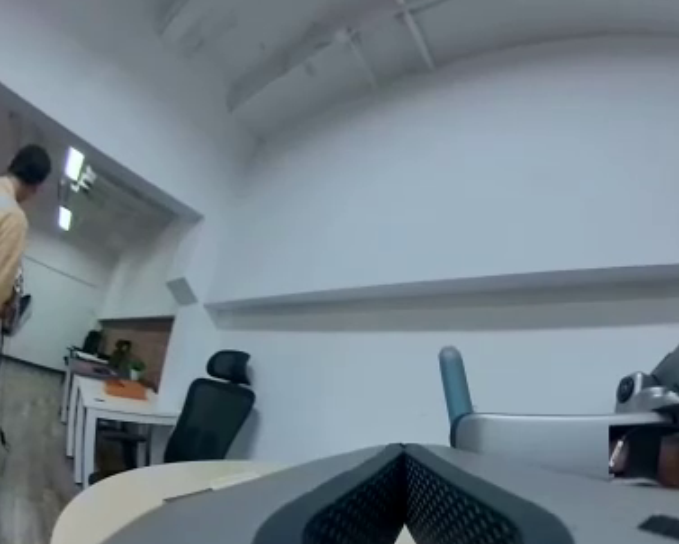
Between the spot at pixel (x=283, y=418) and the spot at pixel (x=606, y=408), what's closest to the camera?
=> The spot at pixel (x=606, y=408).
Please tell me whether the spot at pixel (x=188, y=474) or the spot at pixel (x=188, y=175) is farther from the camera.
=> The spot at pixel (x=188, y=175).
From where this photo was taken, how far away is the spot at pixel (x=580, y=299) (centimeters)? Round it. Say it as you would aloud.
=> Seventy-two centimetres.
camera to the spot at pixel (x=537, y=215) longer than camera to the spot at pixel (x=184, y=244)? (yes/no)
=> No.
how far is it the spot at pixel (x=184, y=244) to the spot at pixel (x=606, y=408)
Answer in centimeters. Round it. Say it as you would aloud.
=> Two hundred eighty centimetres.
